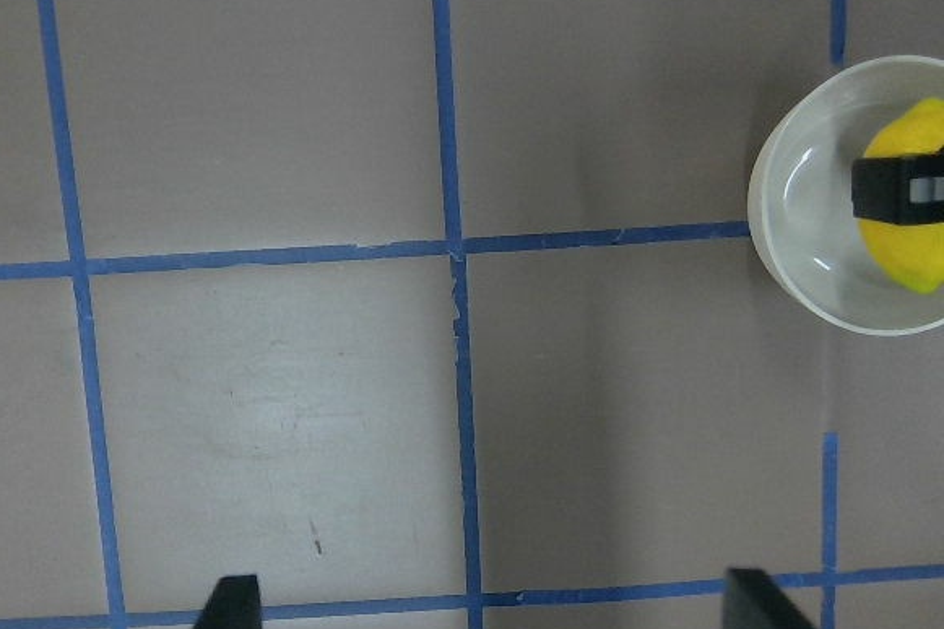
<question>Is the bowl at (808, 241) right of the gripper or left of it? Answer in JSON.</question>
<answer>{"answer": "right"}</answer>
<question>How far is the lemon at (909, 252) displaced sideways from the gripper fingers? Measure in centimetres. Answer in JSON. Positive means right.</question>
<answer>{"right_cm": 25.2}</answer>
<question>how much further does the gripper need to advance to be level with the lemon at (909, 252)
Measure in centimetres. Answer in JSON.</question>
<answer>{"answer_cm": 26.7}</answer>
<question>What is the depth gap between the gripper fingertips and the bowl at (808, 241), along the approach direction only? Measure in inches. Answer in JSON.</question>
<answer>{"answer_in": 13.0}</answer>
